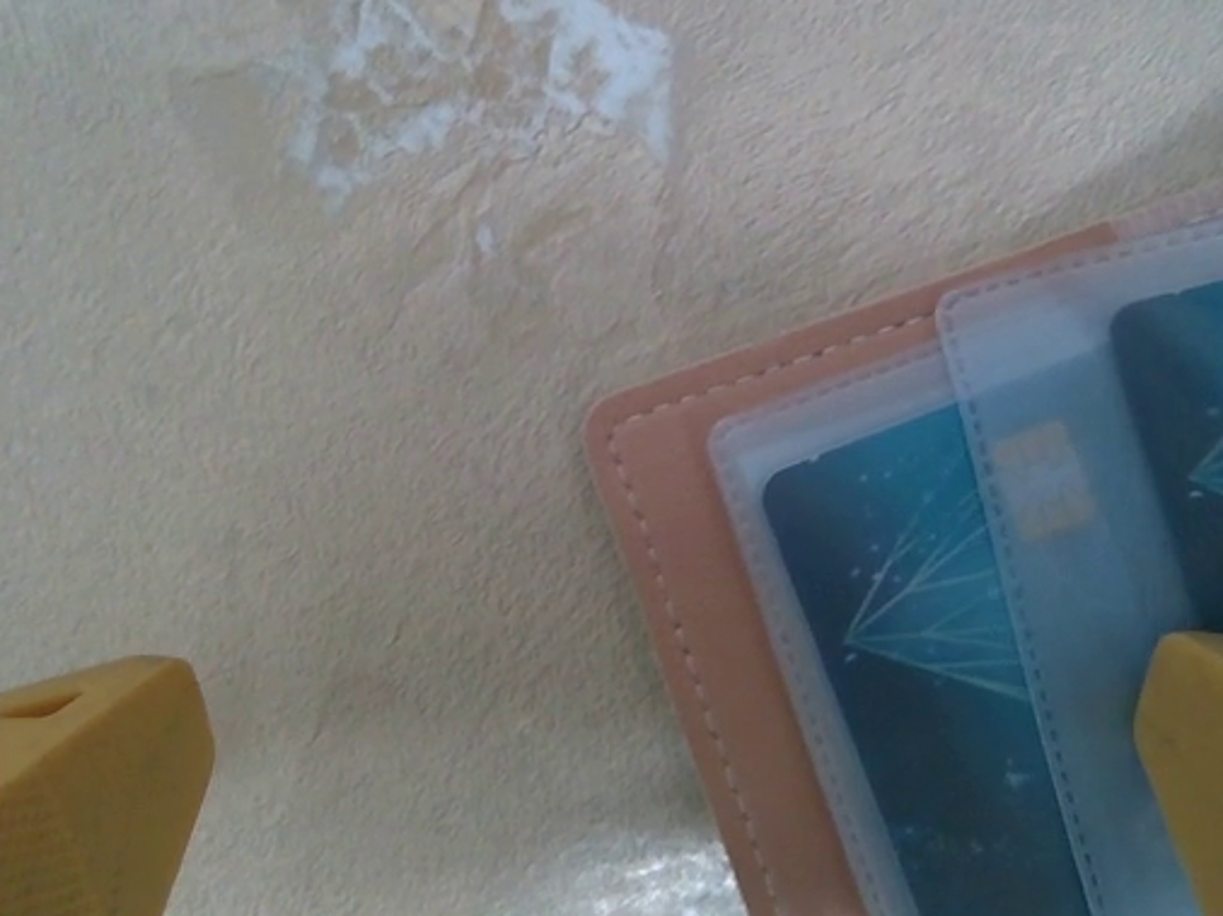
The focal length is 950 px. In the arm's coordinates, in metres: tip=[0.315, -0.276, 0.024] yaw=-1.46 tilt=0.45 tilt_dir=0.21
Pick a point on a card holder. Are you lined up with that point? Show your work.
Card holder: at (646, 494)
Where the gripper would land: (665, 662)
Offset right in the image ~ -0.002 m
Offset up in the image ~ 0.018 m
Image right, in the arm's axes = (cos(yaw), sin(yaw)) = (cos(-1.46), sin(-1.46)) = (0.111, -0.994)
Image up, in the arm's axes = (-sin(yaw), cos(yaw)) = (0.994, 0.111)
Move = offset right * image right + offset up * image up = -0.002 * (0.111, -0.994) + 0.018 * (0.994, 0.111) = (0.018, 0.004) m
New position = tip + move = (0.315, -0.276) + (0.018, 0.004) = (0.333, -0.272) m
Length of the move = sqrt(0.018**2 + 0.004**2) = 0.018 m
Lined up (within 0.02 m)? 0.018 < 0.02, so yes
